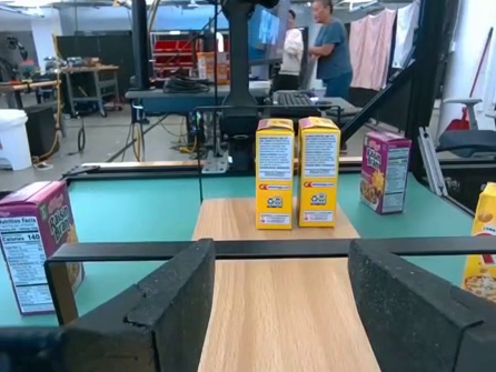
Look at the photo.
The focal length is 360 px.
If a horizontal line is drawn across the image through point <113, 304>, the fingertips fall above it.
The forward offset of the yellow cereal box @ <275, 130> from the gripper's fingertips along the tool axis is 314 mm.
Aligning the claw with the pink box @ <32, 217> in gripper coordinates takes 214 mm to the left and 81 mm down.
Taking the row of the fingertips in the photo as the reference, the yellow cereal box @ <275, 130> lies above it.
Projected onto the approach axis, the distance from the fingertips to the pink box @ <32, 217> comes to 208 mm.
